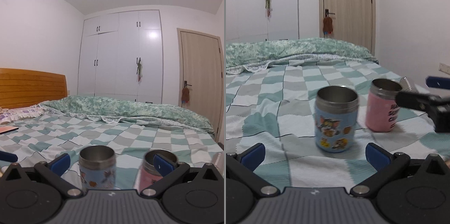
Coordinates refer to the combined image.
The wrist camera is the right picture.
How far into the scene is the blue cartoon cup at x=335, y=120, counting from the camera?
10.5 in.
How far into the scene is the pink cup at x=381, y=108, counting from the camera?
13.0 in.
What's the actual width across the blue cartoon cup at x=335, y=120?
3.1 in.
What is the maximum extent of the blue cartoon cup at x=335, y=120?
5.2 in.
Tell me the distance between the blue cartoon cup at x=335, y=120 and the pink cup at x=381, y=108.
5.1 in.
